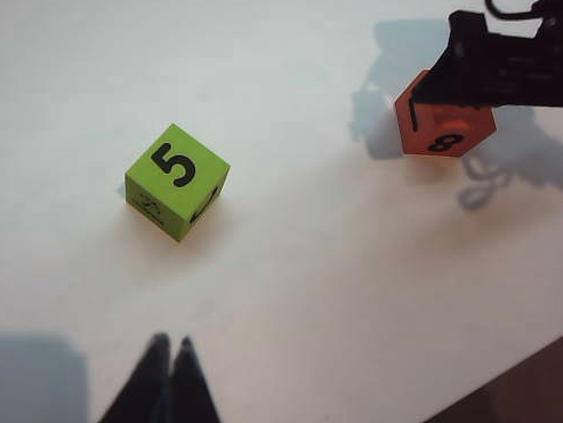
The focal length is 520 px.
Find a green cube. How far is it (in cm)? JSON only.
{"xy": [175, 180], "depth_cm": 34.0}
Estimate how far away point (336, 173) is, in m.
0.421
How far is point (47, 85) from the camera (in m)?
0.416
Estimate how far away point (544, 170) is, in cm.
45.4
